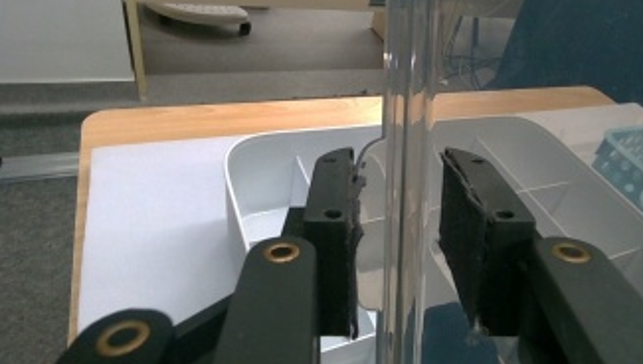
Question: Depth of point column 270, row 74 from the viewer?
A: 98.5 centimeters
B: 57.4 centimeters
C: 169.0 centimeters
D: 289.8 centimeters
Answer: C

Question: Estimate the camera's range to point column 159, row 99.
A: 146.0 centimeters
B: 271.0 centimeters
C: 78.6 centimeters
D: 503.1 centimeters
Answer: A

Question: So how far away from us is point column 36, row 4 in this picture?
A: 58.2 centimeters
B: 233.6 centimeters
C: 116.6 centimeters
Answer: C

